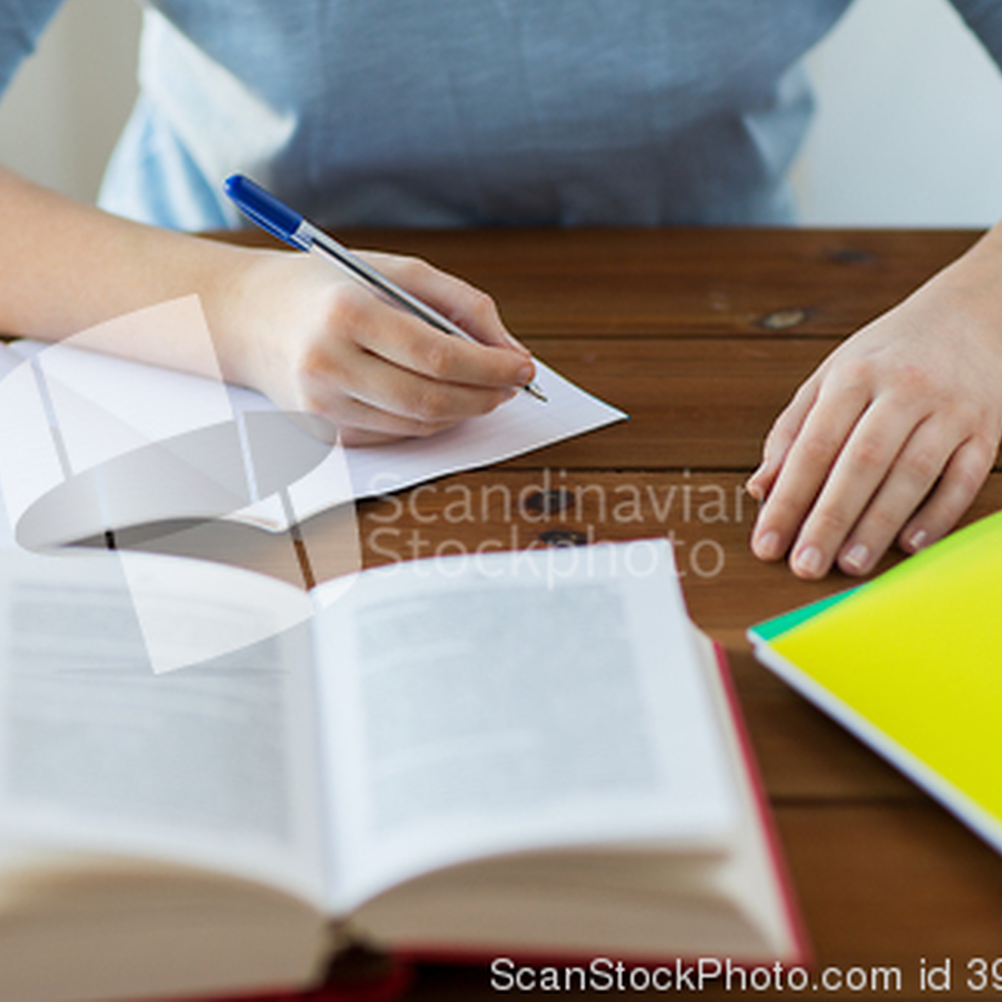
nearest to cam (the blue ballpoint pen near <335, 255>|the book page near <514, 712>) = the book page
